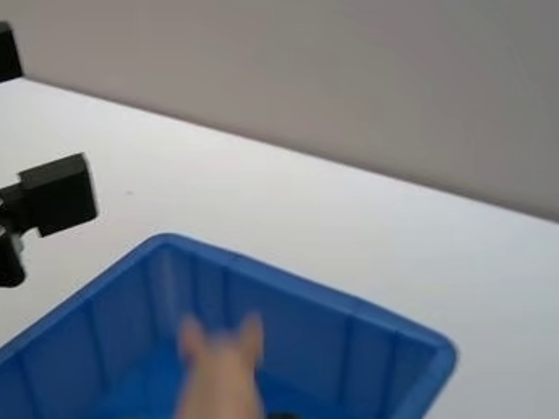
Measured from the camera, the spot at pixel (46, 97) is 70.1 centimeters away.
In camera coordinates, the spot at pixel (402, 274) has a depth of 45.1 centimeters.
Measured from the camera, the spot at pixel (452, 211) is 51.7 centimeters away.
